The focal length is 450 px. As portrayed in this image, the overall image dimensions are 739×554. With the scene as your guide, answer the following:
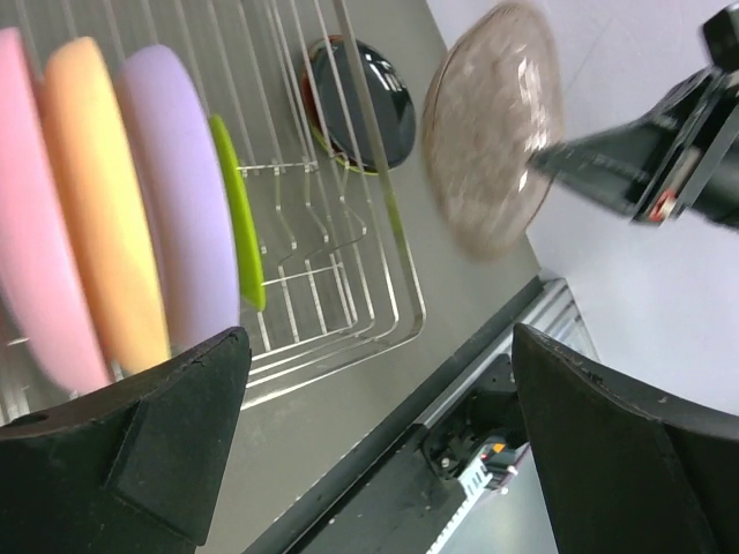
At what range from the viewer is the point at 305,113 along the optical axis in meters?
0.484

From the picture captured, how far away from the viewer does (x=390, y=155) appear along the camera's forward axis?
529 millimetres

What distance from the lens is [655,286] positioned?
67.2cm

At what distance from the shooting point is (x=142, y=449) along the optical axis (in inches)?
3.31

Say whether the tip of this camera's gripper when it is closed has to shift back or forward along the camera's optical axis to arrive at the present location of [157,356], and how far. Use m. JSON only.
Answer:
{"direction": "forward", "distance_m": 0.072}

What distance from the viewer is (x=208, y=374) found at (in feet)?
0.377

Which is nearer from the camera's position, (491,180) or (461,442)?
(491,180)

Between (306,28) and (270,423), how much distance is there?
434 millimetres

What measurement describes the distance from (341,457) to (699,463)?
441mm

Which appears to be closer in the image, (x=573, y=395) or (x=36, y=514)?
(x=36, y=514)

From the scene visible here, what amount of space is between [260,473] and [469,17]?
0.651 m

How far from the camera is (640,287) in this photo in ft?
2.256

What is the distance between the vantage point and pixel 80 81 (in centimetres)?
19.5

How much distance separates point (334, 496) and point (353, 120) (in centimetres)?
40.3

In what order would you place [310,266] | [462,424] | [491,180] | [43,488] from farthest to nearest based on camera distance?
1. [462,424]
2. [310,266]
3. [491,180]
4. [43,488]

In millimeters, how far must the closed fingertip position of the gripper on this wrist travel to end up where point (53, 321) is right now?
136

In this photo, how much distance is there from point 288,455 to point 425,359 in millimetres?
203

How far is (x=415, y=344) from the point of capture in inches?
21.53

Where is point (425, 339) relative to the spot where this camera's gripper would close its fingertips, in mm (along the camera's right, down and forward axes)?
(61, 57, 408)

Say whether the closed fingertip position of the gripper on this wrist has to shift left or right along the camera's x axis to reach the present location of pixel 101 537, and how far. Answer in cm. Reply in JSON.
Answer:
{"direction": "left", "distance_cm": 4.7}

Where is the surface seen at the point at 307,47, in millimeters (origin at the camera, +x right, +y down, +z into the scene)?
(-77, -262, 510)

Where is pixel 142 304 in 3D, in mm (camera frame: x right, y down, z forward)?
(-104, 12, 200)

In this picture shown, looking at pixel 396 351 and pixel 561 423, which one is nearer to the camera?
pixel 561 423

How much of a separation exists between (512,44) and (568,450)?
233 mm

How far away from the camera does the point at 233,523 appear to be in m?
0.390

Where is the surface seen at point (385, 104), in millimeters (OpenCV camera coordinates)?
(11, -206, 534)

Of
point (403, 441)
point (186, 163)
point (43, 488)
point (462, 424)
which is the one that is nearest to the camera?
point (43, 488)
